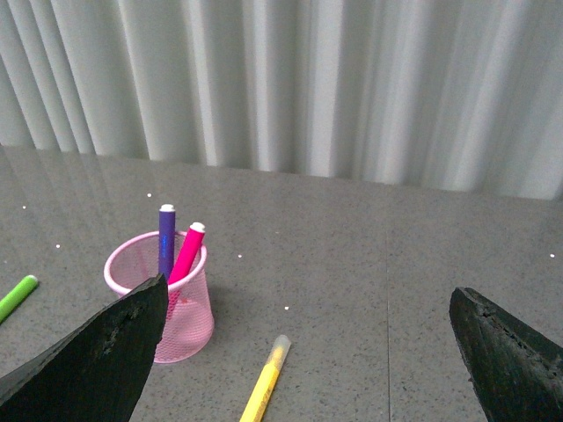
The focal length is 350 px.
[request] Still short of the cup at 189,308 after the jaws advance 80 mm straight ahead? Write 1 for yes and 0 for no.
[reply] 1
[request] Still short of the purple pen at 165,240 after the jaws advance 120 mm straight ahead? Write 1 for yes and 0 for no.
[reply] 1
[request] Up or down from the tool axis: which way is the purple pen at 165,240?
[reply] Move the gripper down.
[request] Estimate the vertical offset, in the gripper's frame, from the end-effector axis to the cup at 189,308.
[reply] The gripper should go 6.2 in down.
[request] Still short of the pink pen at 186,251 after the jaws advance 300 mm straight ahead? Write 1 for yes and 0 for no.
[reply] 0
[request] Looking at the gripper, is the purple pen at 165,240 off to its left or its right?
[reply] The answer is left.
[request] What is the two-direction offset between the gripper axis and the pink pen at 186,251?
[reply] You'd move 3.7 in left and 4.7 in down.
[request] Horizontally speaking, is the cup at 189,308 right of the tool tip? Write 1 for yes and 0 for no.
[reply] 0
